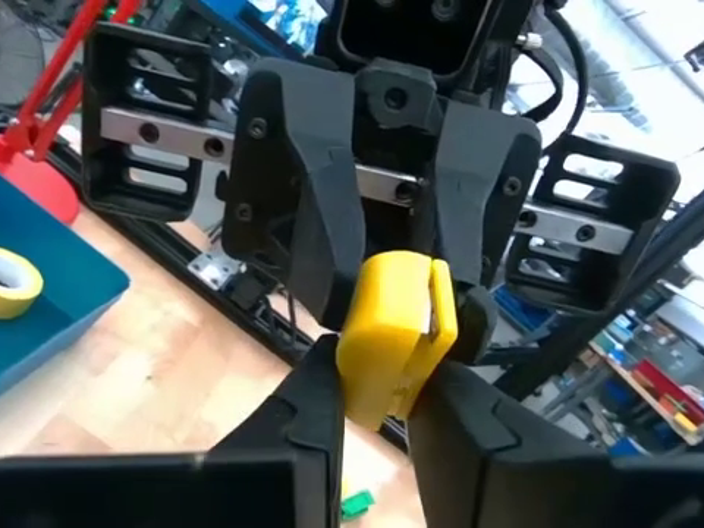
Q: How far is the spot at [492, 74] from where the picture was taken, in inches?
A: 6.7 inches.
Q: Taking 7 inches as the threshold, is the spot at [63, 84] beyond it from the camera? (Y/N)
A: Y.
Q: Is the spot at [571, 390] nearer the camera than the spot at [540, 184], or is it the reverse?
A: The spot at [540, 184].
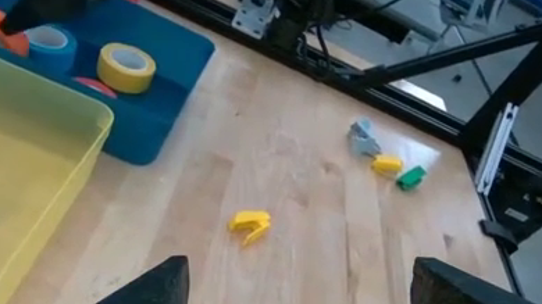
Q: How far is the spot at [446, 221] from where the picture was taken, in inches?
A: 23.3 inches.
Q: Taking 40 inches as the threshold, is the spot at [160, 21] beyond it from the camera? (Y/N)
A: N.
Q: Is the spot at [166, 226] nearer the camera than the spot at [157, 29], or is it the reverse?
A: The spot at [166, 226].
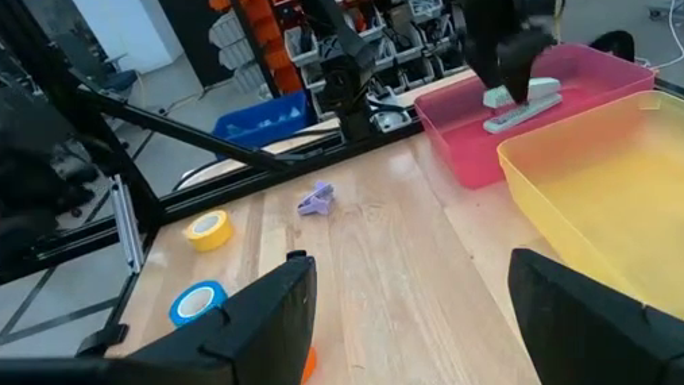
Q: How far is the spot at [451, 219] from where the picture was taken, in inches?
A: 19.3 inches.
Q: Taking 50 inches as the threshold, is the spot at [286, 87] beyond it from the camera? (Y/N)
A: Y.
Q: Is the spot at [630, 199] nearer the camera than the spot at [157, 119], or is it the reverse?
A: The spot at [630, 199].
